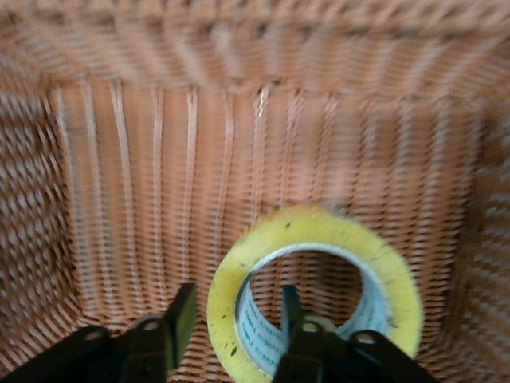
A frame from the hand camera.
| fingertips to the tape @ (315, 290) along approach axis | 2.2 in |
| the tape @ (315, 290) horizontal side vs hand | right |
